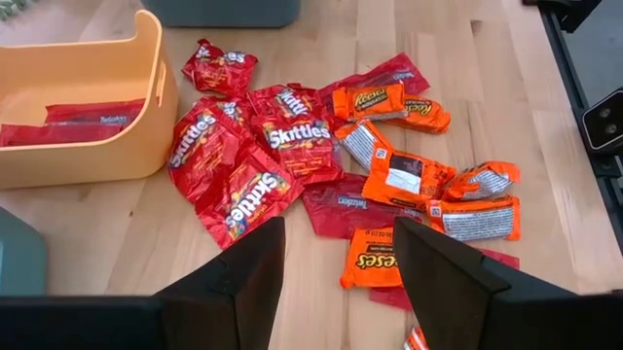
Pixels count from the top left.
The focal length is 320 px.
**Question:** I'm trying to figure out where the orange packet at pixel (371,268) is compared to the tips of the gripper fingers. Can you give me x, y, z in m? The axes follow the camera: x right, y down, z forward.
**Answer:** (0.033, 0.050, 0.130)

